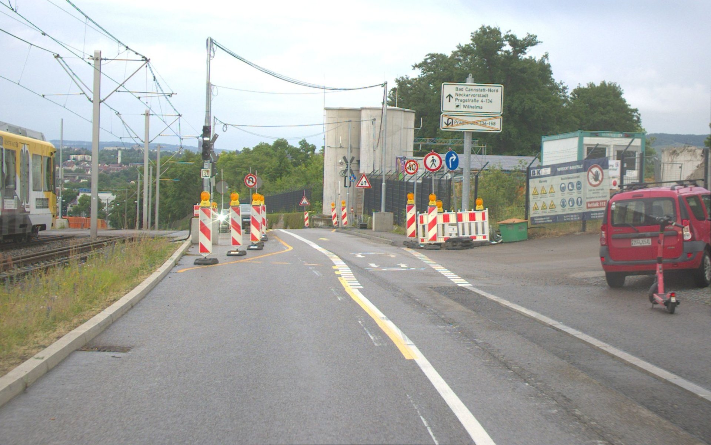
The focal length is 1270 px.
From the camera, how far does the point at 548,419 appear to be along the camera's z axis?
9.19 meters

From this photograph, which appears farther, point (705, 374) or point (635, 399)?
point (705, 374)

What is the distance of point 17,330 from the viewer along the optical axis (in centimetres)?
1283

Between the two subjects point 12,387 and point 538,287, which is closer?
point 12,387

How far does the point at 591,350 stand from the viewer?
43.4ft

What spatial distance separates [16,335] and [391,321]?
5.35 m

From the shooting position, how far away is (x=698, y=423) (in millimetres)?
8997

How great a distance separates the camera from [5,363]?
1112 cm

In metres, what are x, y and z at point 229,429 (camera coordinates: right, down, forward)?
(-0.84, 1.42, 8.60)

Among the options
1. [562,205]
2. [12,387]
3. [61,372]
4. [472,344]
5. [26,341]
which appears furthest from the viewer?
[562,205]

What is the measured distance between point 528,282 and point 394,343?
10.6m

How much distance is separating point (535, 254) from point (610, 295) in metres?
13.2

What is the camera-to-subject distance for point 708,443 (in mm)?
8255

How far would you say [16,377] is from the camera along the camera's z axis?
1021 centimetres

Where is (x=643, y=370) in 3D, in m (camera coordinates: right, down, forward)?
(2.64, 1.37, 11.55)

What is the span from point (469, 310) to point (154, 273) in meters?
7.70

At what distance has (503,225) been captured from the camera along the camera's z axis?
4125 cm

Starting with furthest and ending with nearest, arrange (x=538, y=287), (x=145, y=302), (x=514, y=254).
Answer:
(x=514, y=254), (x=538, y=287), (x=145, y=302)

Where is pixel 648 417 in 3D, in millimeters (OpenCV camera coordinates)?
(2165, 1447, 9293)

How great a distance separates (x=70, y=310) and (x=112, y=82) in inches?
1453

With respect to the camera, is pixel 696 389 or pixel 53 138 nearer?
pixel 696 389

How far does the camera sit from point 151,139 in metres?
79.0

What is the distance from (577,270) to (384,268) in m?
4.43
